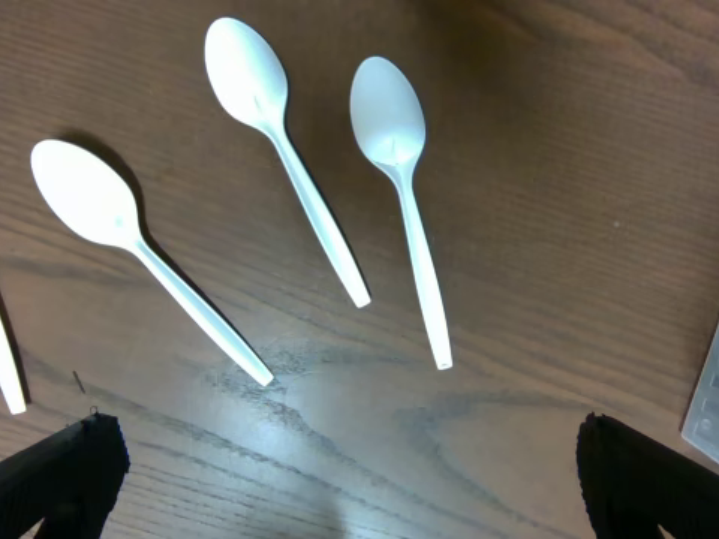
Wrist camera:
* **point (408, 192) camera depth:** 25.8 cm.
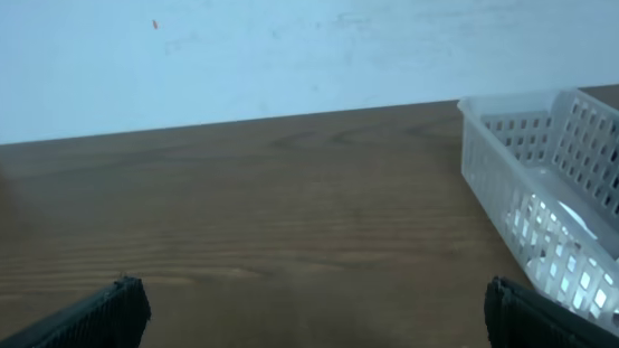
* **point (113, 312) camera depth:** 8.2 cm.
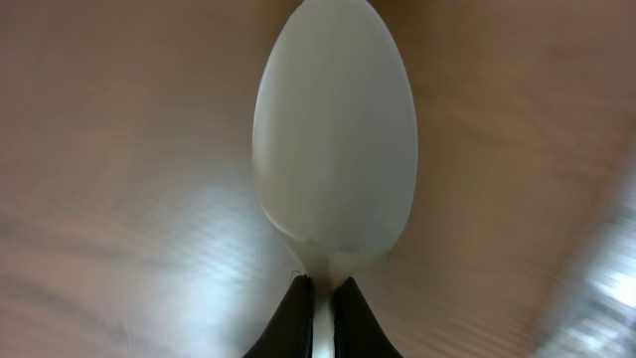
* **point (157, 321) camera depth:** 23.8 cm.
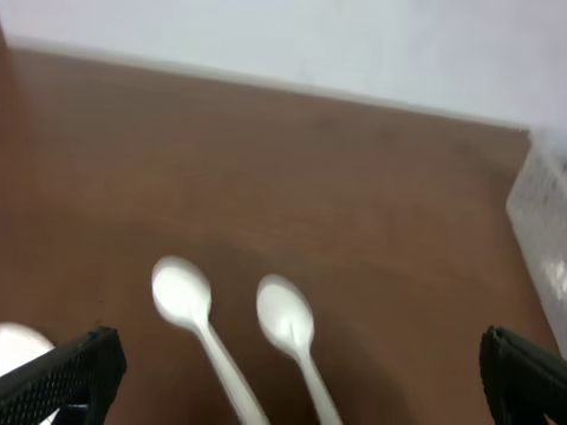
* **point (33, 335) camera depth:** 24.6 cm.
